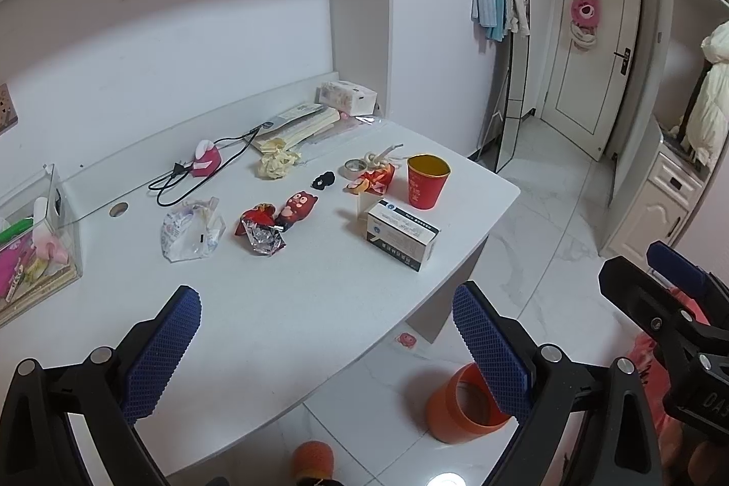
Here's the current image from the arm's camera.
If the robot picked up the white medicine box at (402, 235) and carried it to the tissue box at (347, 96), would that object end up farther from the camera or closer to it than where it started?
farther
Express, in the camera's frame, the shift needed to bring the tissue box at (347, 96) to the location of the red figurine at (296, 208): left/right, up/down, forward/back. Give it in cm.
left by 10.0; down by 27.2; back by 22.7
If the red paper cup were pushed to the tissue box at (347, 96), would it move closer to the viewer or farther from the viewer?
farther
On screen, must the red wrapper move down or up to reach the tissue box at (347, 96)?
up
